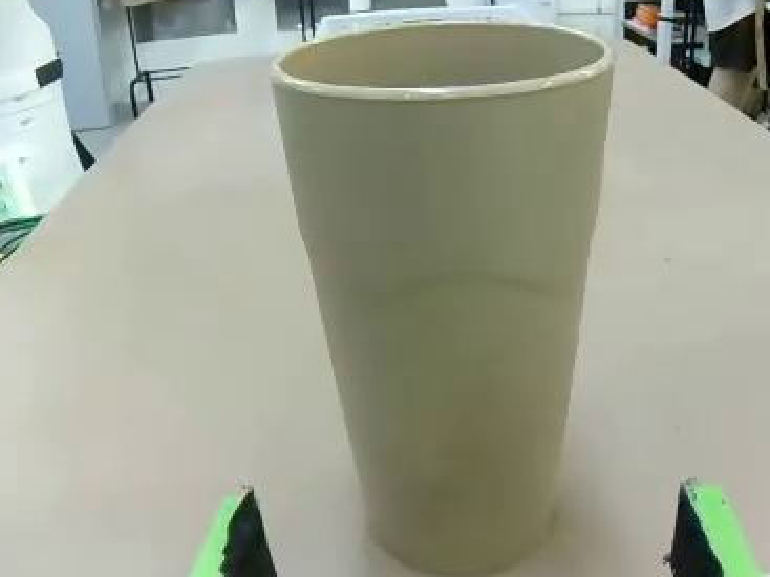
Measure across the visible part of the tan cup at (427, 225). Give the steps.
Physical span ≈ 16.9 cm
Endpoints: (395, 554), (448, 23)
Span in the image = √((448 - 395)² + (554 - 23)²) = 534 px
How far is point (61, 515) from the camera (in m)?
0.26
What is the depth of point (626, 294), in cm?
38.9
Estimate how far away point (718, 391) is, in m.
0.31
